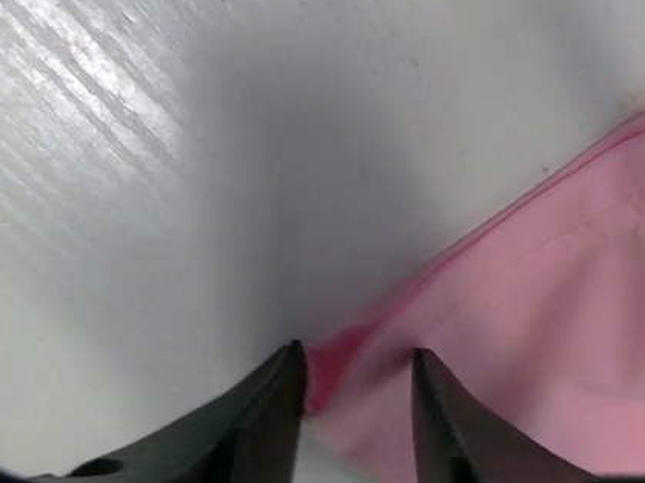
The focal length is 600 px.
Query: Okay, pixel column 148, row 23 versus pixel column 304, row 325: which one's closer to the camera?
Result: pixel column 148, row 23
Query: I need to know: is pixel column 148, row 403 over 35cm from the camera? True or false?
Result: false
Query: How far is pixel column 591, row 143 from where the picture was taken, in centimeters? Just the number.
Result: 13.5
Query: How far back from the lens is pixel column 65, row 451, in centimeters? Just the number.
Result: 15.8
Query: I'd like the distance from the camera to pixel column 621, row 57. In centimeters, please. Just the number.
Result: 12.8
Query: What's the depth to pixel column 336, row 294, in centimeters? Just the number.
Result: 14.5
